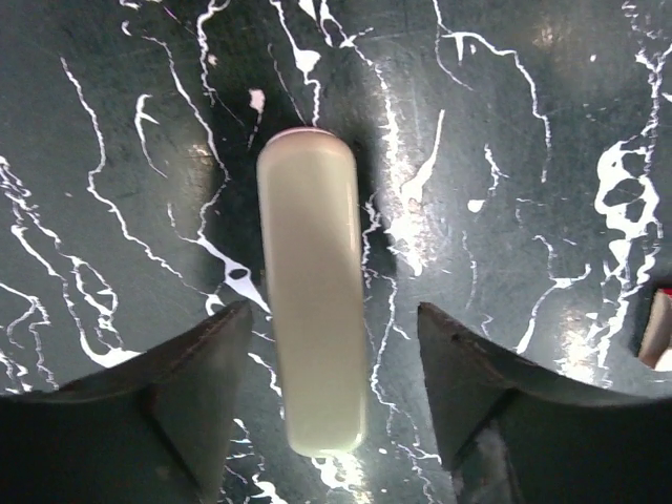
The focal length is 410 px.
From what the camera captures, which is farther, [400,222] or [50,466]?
[400,222]

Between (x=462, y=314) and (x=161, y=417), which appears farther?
(x=462, y=314)

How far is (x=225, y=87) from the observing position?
0.14 metres

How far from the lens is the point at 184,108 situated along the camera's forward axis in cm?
13.8

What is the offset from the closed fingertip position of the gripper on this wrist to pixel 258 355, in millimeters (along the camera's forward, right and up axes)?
(30, -33, -24)

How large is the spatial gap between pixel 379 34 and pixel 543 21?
56 mm

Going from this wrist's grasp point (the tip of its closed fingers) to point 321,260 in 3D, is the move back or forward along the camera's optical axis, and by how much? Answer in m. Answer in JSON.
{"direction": "back", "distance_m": 0.032}

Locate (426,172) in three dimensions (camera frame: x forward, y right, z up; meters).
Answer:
(0.154, 0.034, 0.031)

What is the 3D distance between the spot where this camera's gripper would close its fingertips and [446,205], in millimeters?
60

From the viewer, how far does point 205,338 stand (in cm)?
10.2

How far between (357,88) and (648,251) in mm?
145

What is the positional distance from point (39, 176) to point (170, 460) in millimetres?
117

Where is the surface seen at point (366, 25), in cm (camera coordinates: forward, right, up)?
(13.3, 1.0, 7.5)

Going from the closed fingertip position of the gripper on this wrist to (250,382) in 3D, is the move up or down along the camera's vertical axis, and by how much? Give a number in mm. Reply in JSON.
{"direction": "down", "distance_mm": 38}

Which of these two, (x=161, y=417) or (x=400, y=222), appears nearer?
(x=161, y=417)

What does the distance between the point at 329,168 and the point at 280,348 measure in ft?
0.18

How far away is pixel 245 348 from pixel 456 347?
7.4 cm

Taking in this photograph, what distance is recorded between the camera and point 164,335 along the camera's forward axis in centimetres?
17.1

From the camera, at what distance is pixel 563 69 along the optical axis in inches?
5.66

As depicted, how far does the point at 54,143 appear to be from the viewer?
5.43 inches

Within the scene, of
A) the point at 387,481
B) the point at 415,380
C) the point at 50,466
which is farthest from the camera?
the point at 387,481

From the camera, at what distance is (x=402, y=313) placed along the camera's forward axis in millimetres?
178

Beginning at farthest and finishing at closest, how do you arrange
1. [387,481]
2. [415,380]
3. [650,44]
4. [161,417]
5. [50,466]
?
[387,481] → [415,380] → [650,44] → [161,417] → [50,466]

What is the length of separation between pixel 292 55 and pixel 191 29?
3.2cm

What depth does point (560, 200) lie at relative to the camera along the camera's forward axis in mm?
163

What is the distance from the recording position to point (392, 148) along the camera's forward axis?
0.15m

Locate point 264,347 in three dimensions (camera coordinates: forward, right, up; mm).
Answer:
(178, -32, -40)
